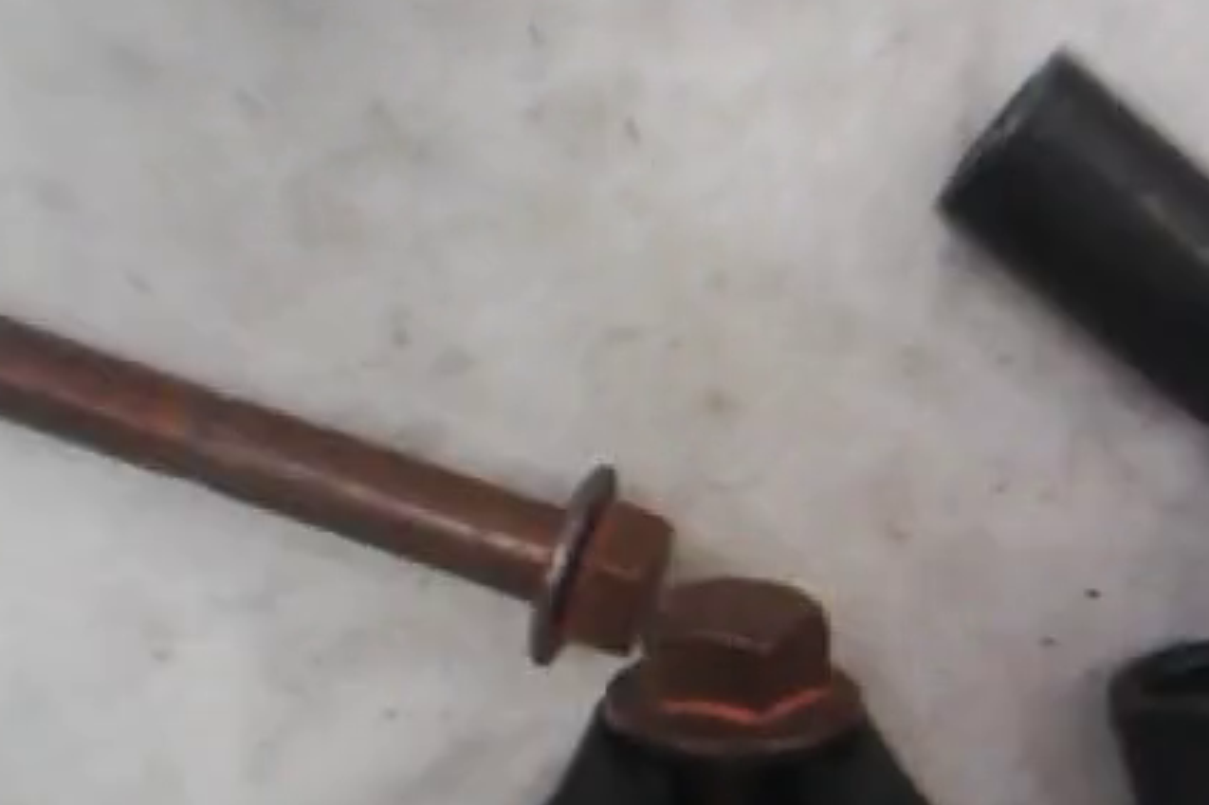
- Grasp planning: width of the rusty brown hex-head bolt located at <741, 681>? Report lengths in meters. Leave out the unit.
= 0.016
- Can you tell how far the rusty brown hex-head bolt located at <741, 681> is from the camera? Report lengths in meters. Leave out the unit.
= 0.101
